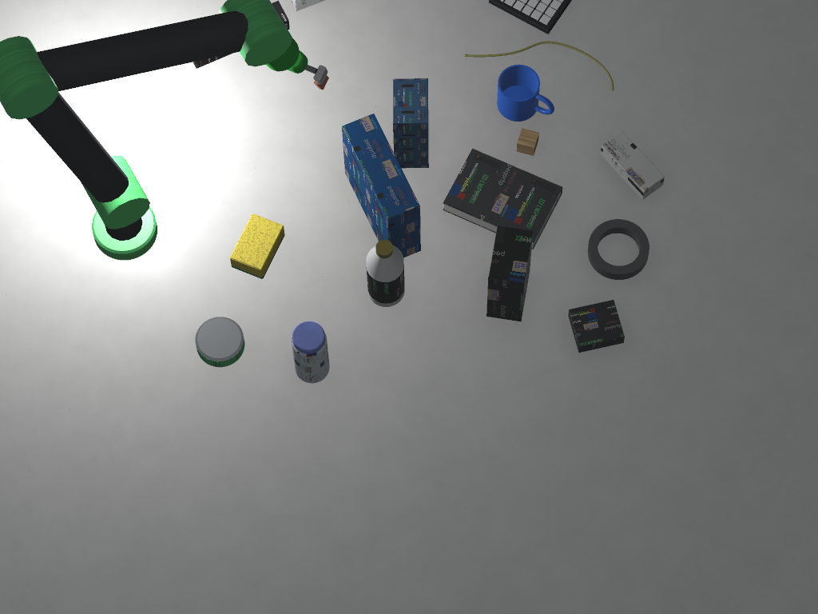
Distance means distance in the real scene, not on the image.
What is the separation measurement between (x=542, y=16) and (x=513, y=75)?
156 mm

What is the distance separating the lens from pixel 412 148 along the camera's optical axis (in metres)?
4.516

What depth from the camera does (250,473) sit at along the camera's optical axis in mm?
4352

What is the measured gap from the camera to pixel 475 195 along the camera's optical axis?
4.532m

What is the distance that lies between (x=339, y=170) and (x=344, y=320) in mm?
299

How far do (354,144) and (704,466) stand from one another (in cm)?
82.6

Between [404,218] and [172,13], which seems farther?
[172,13]

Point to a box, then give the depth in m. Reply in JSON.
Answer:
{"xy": [410, 122], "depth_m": 4.430}

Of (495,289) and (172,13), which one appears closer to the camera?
(495,289)

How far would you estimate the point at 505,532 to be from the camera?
4.304 meters

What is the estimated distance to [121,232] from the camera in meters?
4.465

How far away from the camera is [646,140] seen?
4606 mm

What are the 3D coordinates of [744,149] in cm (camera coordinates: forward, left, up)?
(459.6, -61.3, 28.6)

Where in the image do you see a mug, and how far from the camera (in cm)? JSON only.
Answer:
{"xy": [520, 93], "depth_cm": 464.3}

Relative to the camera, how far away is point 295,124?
4.627 metres

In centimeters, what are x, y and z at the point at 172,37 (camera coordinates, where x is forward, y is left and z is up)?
(402.3, 37.8, 42.9)

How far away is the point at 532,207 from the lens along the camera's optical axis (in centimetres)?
452.1

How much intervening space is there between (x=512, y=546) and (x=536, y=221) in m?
0.604
